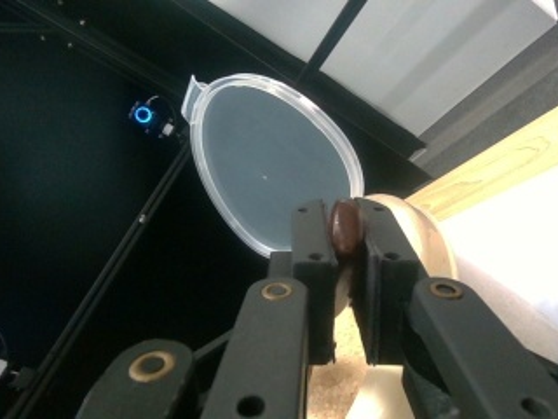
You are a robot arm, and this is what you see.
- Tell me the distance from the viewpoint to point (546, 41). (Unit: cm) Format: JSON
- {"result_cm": 145.7}
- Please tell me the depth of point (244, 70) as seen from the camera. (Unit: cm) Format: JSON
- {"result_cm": 144.5}
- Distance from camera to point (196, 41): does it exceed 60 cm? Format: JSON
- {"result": true}
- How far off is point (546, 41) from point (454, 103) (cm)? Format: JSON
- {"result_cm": 44.5}
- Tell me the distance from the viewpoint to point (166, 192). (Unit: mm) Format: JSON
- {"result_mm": 1343}
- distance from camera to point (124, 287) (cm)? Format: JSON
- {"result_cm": 117.5}
